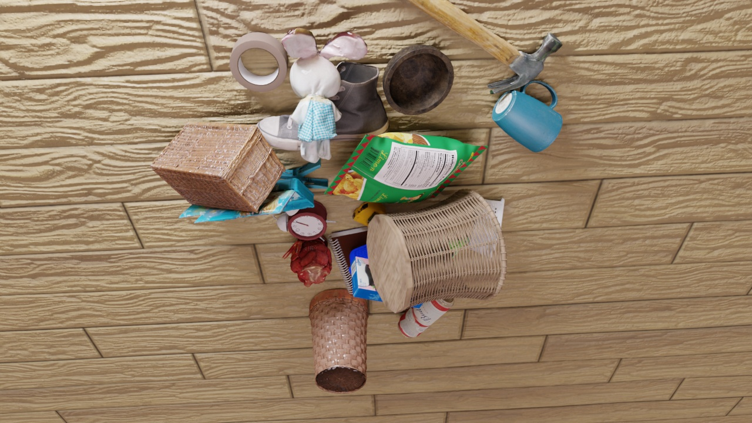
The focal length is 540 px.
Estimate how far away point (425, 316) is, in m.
1.333
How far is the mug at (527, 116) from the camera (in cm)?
96.6
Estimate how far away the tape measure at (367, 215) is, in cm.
115.1
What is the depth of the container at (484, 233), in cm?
113.0
